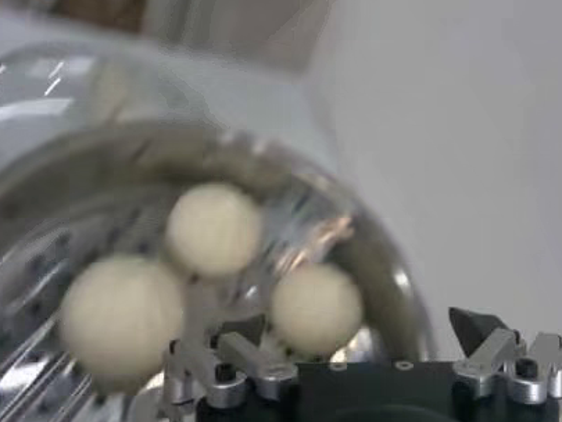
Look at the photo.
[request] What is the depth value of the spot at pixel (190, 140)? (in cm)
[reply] Approximately 36.5 centimeters.
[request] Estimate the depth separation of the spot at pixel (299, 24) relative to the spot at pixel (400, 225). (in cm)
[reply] Approximately 28.4 centimeters.
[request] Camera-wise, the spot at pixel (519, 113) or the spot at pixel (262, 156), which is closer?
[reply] The spot at pixel (262, 156).
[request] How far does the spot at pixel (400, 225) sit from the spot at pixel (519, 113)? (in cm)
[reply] Approximately 22.9 centimeters.
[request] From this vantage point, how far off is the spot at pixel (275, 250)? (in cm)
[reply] Approximately 39.9 centimeters.
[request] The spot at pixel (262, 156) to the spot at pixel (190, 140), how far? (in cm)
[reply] Approximately 5.8 centimeters.
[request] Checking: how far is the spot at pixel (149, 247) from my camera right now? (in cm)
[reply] Approximately 36.6 centimeters.
